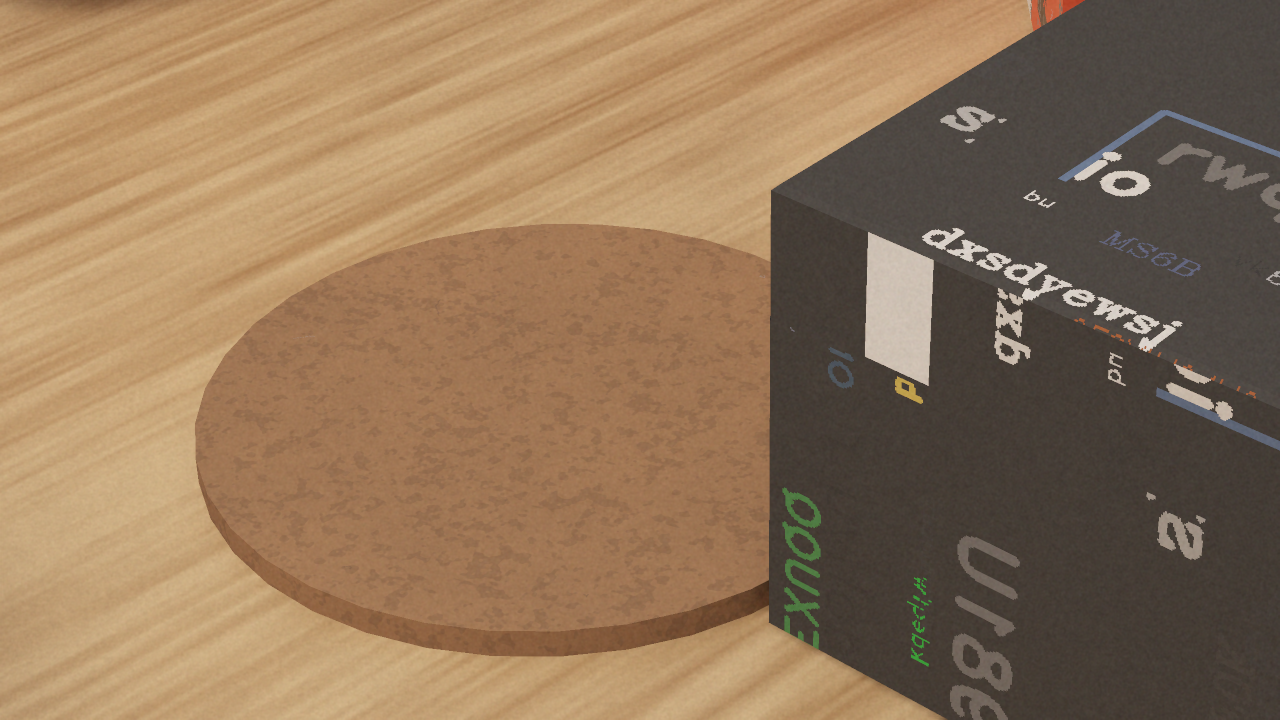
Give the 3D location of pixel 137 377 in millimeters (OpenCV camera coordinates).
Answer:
(-71, 2, 410)

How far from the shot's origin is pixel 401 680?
354 millimetres

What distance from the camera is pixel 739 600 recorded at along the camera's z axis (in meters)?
0.361

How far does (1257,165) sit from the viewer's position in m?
0.326

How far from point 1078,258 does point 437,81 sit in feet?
0.629

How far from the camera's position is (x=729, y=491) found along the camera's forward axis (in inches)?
14.87

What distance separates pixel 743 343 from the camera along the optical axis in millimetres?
406

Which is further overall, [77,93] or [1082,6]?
[77,93]

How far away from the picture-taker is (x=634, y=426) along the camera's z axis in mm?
390

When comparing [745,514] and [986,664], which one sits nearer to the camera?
[986,664]

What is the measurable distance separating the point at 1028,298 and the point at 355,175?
0.175m

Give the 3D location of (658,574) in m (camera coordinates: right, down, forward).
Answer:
(0.002, 0.027, 0.363)

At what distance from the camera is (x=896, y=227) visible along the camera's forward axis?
0.317 meters

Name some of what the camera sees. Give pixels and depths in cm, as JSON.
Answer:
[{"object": "coaster", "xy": [506, 441], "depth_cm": 38.8}]

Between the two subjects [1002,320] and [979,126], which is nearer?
[1002,320]

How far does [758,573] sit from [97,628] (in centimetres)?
8.3

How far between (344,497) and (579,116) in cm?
11.2

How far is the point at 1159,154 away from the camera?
329mm
